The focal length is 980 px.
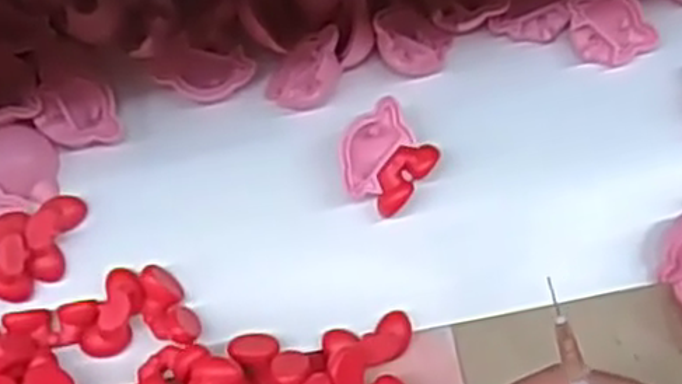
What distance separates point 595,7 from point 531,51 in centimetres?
3.0

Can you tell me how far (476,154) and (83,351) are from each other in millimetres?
160

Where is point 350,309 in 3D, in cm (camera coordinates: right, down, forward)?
(0.4, 4.2, 35.8)

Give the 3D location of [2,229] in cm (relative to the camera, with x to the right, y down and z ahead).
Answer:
(-11.8, 1.3, 34.8)

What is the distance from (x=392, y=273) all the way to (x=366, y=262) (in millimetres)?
11

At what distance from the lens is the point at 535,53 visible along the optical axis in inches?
15.21

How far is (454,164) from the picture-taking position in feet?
1.222

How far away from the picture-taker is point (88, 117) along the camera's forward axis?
375 millimetres

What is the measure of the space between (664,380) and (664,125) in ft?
0.321

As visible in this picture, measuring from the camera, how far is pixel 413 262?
362 mm

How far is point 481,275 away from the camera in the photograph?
0.361 meters

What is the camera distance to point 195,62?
1.249 ft

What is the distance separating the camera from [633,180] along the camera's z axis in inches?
14.69

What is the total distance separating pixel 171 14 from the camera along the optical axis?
1.248ft

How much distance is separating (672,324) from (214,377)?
0.541 ft

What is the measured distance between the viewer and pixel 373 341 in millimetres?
342

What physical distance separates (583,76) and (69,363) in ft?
0.721

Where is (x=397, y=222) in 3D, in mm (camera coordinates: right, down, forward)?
(21, 11, 366)
